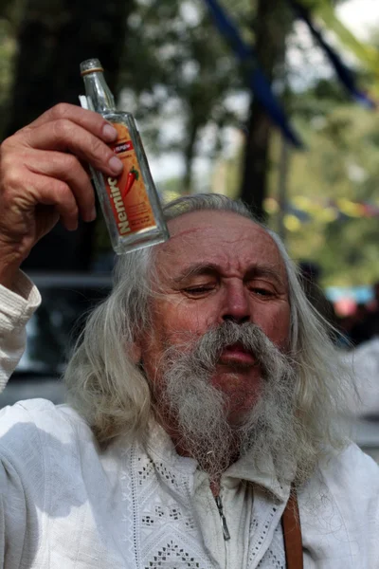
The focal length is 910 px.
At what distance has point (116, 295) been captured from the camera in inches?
115

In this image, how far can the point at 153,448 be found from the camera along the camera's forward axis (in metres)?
2.57

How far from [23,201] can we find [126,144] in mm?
283

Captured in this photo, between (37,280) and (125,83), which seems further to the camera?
(125,83)

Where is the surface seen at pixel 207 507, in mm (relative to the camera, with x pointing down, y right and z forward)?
(601, 47, 2465)

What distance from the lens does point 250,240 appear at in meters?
2.86

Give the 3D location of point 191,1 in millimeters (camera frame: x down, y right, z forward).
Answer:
(-4037, 34, 13055)

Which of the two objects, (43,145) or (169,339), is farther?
(169,339)

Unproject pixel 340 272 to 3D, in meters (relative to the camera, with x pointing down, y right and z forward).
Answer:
(-0.65, 8.36, 50.56)

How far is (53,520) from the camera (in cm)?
222

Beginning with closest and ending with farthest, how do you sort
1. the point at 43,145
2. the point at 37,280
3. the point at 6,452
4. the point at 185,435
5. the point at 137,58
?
1. the point at 43,145
2. the point at 6,452
3. the point at 185,435
4. the point at 37,280
5. the point at 137,58

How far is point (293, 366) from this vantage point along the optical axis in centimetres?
280

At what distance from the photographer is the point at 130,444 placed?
256 cm

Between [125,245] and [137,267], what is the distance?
2.66 feet

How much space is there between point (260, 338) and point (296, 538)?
1.82 feet

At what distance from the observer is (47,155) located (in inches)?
72.2

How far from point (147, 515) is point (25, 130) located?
1.08 m

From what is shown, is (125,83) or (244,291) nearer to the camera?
(244,291)

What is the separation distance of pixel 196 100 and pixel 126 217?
34.3 feet

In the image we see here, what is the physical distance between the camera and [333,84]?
1402 centimetres

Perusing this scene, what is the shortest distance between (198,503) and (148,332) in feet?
1.81

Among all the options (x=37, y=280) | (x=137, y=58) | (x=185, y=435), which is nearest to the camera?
(x=185, y=435)

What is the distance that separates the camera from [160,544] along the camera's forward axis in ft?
7.67
